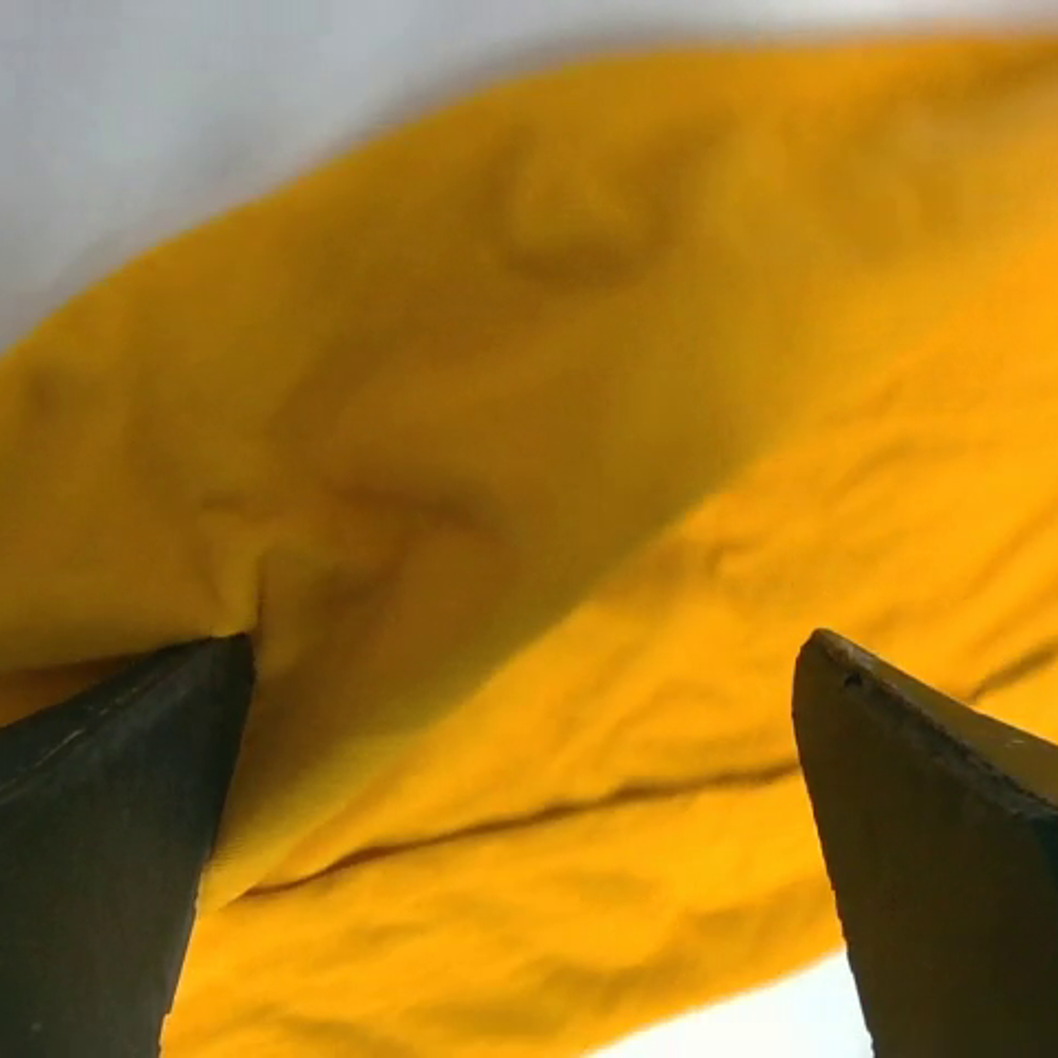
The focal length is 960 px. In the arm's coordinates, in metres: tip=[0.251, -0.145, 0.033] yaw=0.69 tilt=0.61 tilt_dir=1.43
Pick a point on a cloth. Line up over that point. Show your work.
Cloth: pixel (891, 340)
Where the gripper would land: (488, 631)
Error right in the image ≈ 0.086 m
Error up in the image ≈ 0.037 m
Image right, in the arm's axes = (cos(yaw), sin(yaw)) = (cos(0.69), sin(0.69)) = (0.771, 0.637)
Image up, in the arm's axes = (-sin(yaw), cos(yaw)) = (-0.637, 0.771)
Move = error right × image right + error up × image up = 0.086 × (0.771, 0.637) + 0.037 × (-0.637, 0.771) = (0.043, 0.083) m
Target = tip + move = (0.251, -0.145) + (0.043, 0.083) = (0.294, -0.062) m
Distance to move = √(0.043² + 0.083²) = 0.093 m
Lined up before moving (within 0.02 m)? 0.093 ≥ 0.02, so no
